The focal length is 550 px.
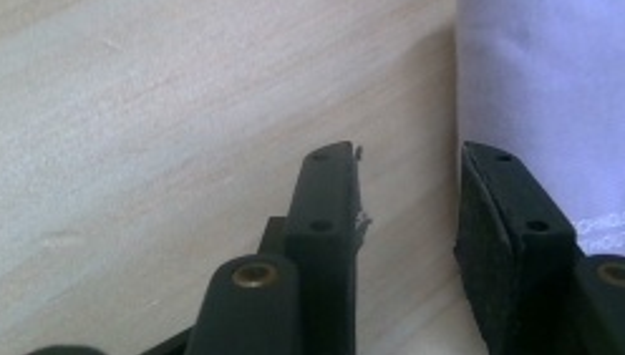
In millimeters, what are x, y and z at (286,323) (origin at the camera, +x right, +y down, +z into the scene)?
(-3, 16, 63)

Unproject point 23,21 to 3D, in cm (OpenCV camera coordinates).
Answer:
(-6.3, -3.4, 12.3)

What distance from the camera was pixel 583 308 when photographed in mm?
65

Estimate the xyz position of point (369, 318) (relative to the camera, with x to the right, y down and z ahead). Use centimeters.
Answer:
(1.4, 3.5, 13.7)

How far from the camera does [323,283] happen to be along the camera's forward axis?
7.7cm

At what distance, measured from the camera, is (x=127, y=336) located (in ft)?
0.408

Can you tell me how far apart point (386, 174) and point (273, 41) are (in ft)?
0.146

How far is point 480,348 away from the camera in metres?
0.143

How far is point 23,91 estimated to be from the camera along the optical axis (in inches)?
4.82

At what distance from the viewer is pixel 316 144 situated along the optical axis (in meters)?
0.137

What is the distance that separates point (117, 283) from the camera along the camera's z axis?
0.125 metres

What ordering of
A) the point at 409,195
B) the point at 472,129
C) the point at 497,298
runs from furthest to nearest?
1. the point at 409,195
2. the point at 472,129
3. the point at 497,298

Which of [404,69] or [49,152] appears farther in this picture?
[404,69]

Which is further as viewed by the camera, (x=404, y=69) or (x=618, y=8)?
(x=404, y=69)

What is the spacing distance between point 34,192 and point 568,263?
0.350 ft

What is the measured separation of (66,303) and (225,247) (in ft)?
0.114

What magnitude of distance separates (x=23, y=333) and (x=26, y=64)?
57 mm

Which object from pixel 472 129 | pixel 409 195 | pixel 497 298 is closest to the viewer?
pixel 497 298

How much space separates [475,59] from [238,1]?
60 millimetres

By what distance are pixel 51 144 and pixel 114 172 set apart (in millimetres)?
14

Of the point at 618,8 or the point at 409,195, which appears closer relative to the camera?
the point at 618,8

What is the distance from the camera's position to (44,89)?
0.405ft

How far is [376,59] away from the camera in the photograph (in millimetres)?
143
